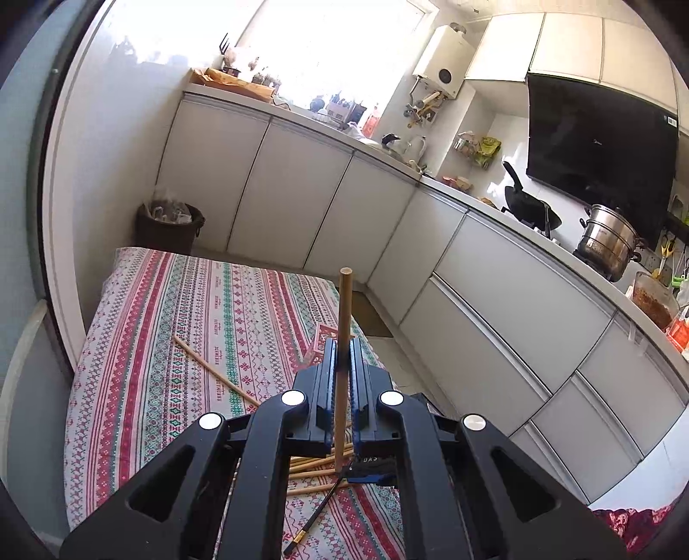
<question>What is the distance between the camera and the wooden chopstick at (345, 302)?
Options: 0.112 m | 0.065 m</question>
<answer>0.112 m</answer>
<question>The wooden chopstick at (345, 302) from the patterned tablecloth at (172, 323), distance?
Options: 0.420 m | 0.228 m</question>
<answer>0.420 m</answer>
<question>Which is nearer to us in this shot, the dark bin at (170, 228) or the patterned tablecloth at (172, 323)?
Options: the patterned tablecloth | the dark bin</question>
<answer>the patterned tablecloth</answer>
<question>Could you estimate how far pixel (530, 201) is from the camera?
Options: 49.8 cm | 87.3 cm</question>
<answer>87.3 cm</answer>
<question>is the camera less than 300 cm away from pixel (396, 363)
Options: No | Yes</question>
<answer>Yes</answer>
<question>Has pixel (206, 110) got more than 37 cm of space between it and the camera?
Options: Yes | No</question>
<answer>Yes</answer>
